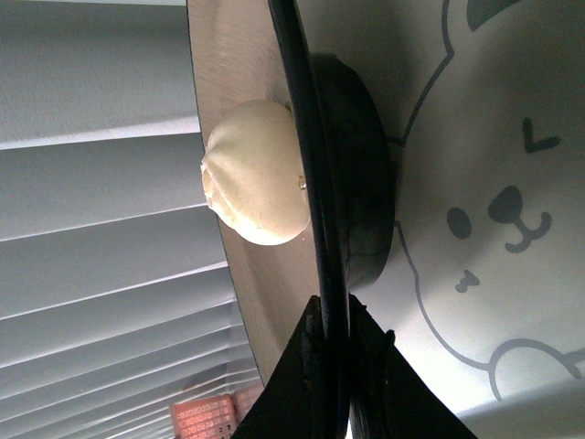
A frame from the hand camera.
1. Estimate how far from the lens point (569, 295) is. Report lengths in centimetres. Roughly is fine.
Approximately 8 centimetres
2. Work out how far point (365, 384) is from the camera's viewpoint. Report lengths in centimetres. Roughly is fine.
Approximately 7 centimetres
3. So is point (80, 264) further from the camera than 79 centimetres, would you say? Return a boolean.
False
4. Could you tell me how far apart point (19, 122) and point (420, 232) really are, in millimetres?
Approximately 276 millimetres
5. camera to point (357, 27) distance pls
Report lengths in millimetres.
Approximately 136 millimetres
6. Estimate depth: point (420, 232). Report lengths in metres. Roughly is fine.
Approximately 0.12 metres
